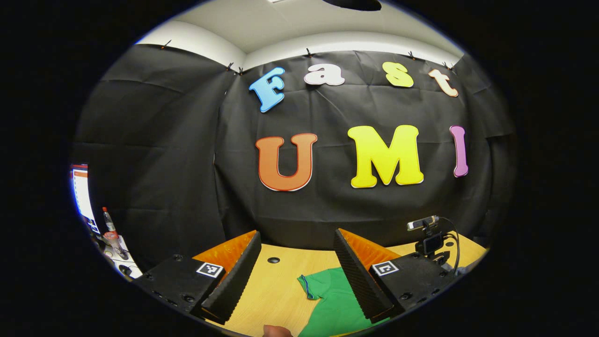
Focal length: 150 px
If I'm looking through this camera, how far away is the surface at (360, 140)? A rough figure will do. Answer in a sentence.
It's roughly 60 centimeters from the lens.
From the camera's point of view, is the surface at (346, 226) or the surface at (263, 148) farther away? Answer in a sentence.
The surface at (263, 148) is farther.
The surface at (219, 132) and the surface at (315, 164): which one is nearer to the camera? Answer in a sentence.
The surface at (315, 164) is nearer.
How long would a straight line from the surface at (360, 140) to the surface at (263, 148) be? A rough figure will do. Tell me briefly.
Around 47 centimeters.
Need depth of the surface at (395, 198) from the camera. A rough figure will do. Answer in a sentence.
It's roughly 52 centimeters from the lens.
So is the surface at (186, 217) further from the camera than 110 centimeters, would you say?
No
